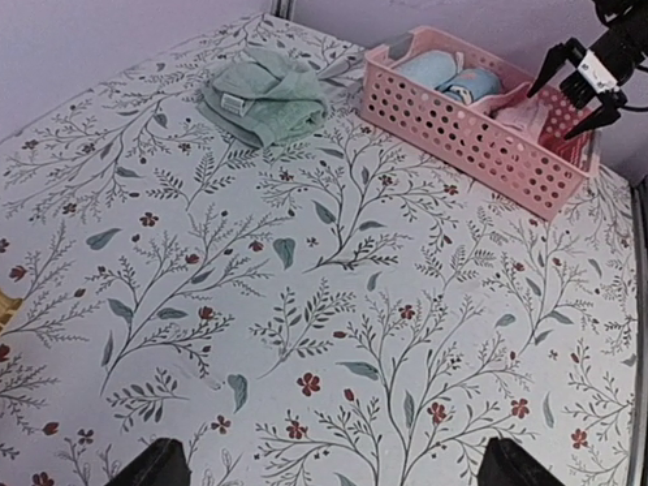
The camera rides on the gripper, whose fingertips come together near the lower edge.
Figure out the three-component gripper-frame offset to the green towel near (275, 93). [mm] left by 62 millimeters, up by 35 millimeters, forward by 402 millimeters
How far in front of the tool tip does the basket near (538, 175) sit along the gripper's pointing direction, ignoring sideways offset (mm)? approximately 378 millimeters
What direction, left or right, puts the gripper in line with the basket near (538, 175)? right
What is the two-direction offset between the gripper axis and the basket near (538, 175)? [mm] right by 225 millimeters, down by 43 millimeters
